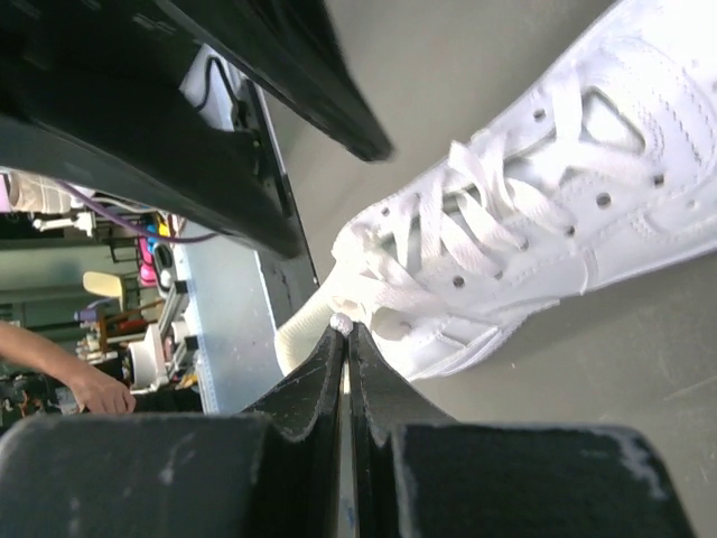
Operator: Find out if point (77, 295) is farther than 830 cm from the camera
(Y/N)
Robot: N
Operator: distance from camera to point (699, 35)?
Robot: 11.8 cm.
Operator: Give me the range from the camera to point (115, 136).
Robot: 12.1 cm, roughly.
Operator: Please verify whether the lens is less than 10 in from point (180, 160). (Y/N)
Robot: Y
